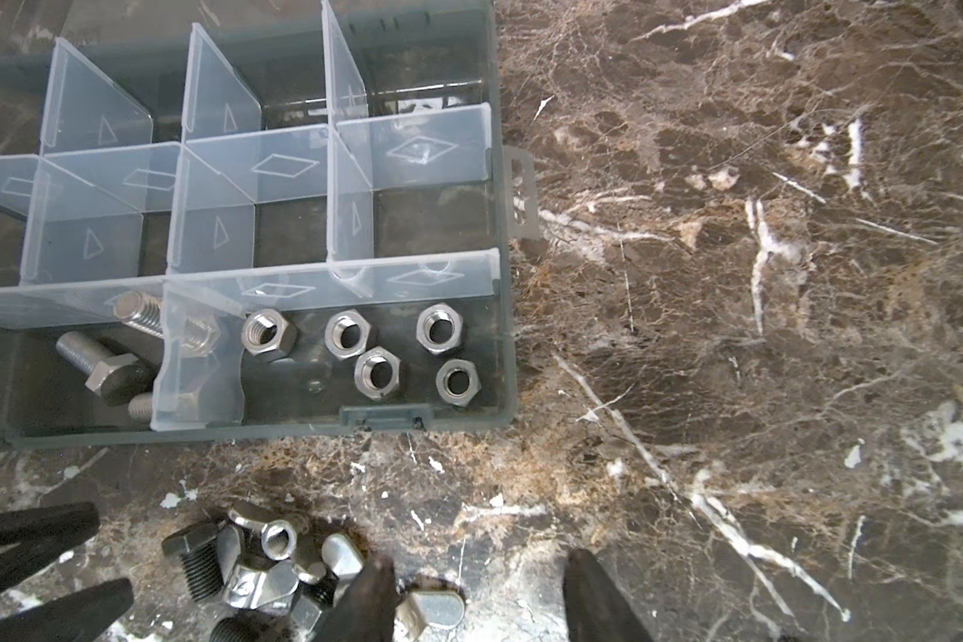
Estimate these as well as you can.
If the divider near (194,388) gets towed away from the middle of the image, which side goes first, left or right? left
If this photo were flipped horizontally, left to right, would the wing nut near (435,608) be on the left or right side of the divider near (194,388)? left
